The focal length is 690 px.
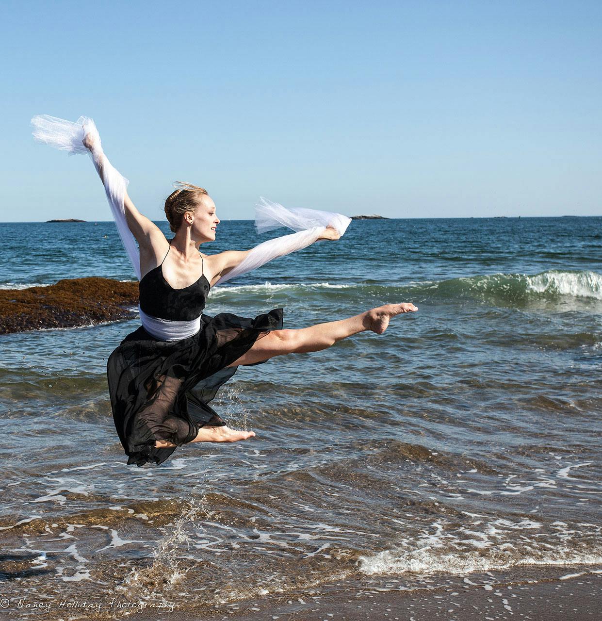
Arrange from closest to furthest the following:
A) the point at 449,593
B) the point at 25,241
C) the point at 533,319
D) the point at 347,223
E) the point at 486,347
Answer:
the point at 449,593, the point at 347,223, the point at 486,347, the point at 533,319, the point at 25,241

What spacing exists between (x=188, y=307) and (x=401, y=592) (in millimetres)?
2284

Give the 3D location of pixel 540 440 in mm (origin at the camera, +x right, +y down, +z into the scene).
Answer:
(2660, 1441, 7625)

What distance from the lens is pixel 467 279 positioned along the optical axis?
971 inches

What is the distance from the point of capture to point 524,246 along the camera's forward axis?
5031 centimetres

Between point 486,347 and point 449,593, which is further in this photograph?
point 486,347

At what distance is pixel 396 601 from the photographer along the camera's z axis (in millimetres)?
4199

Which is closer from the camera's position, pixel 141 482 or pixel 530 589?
pixel 530 589

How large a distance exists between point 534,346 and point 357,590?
389 inches

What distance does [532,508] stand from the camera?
5730mm

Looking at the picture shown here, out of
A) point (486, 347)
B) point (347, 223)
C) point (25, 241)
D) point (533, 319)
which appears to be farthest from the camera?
point (25, 241)

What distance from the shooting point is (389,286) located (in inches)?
955

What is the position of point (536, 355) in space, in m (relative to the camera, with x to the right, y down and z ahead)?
(4.24, 0.82, 12.35)

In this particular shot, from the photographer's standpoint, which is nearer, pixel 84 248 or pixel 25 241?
pixel 84 248

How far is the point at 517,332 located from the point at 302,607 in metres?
11.8

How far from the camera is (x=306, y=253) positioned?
138 ft

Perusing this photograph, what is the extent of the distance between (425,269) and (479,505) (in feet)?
89.2

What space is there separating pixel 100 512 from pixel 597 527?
3.92 m

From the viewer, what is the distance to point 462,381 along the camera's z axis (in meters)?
10.4

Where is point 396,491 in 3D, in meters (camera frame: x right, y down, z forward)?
(0.85, 1.62, 6.15)

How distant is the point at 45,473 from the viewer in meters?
6.36

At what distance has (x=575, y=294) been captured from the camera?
23.1 m

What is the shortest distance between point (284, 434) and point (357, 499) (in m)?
2.05
